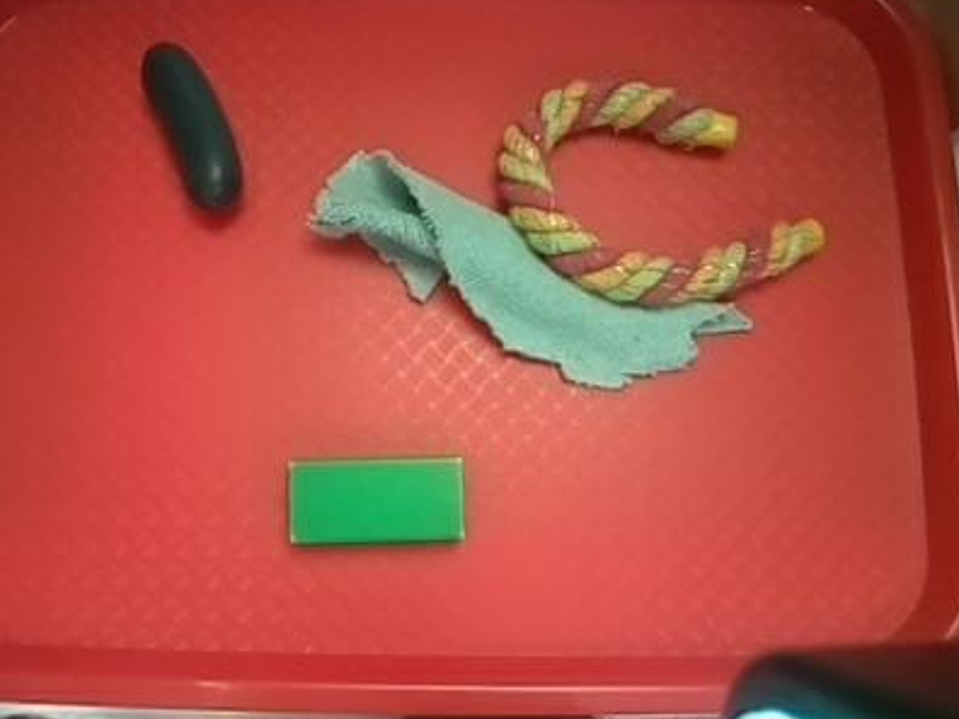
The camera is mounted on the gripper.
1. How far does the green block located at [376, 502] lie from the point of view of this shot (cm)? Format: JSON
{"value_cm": 27.3}
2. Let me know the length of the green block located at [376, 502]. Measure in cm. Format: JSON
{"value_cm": 6.0}
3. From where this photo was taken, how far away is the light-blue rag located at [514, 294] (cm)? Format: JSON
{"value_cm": 28.3}
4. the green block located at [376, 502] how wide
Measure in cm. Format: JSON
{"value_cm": 2.9}
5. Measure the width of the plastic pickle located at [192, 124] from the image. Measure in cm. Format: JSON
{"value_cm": 2.2}
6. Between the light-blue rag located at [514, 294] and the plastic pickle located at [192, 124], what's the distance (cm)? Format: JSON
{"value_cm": 13.2}
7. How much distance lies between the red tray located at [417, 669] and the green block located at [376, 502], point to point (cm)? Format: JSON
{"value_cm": 5.9}
